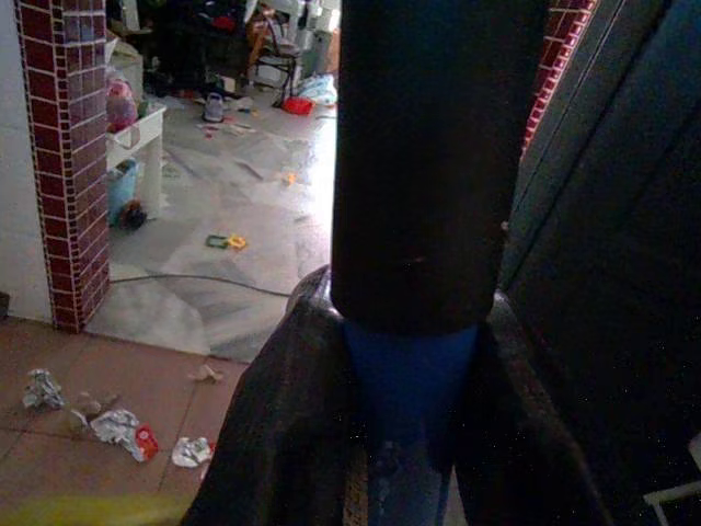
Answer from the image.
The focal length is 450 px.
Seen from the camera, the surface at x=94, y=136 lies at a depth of 97.0 centimetres.
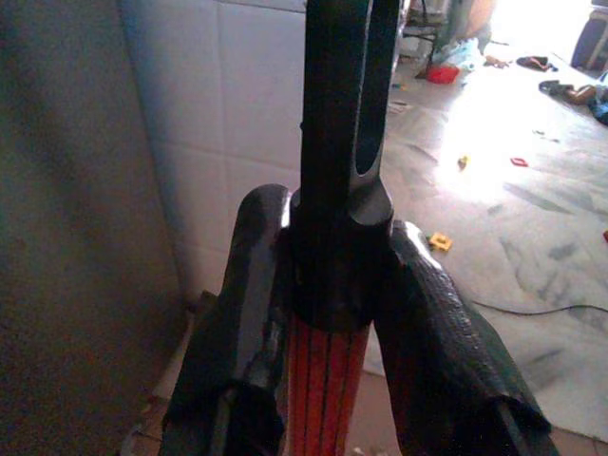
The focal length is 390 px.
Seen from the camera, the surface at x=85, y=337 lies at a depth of 55.2 centimetres.
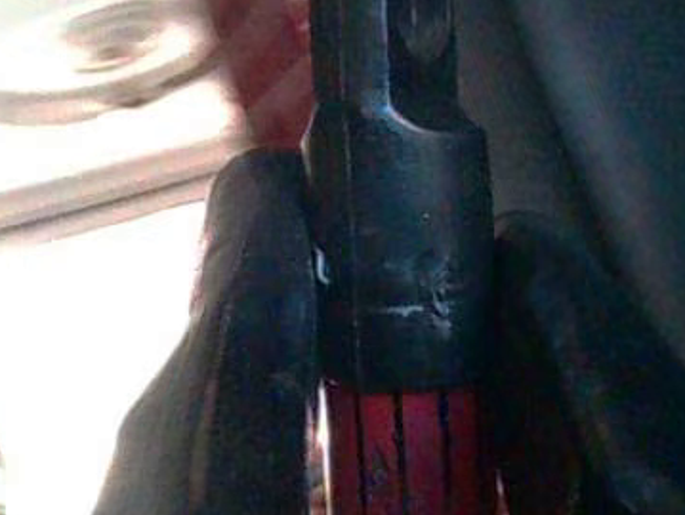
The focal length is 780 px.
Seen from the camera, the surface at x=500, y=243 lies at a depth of 8.5 centimetres.
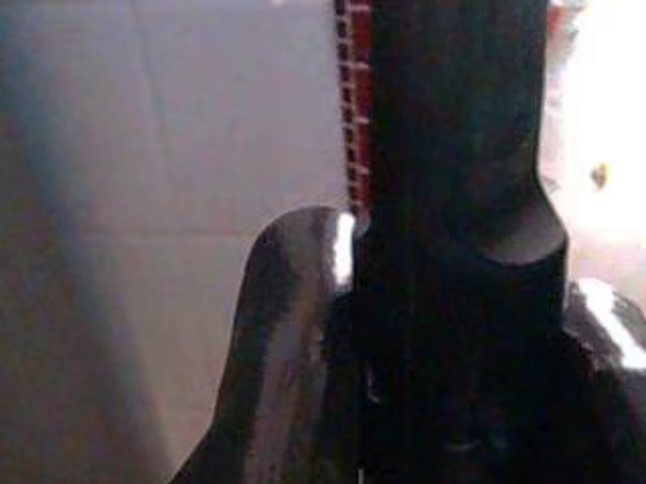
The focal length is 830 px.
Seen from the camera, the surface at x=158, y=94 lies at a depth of 81.3 centimetres.
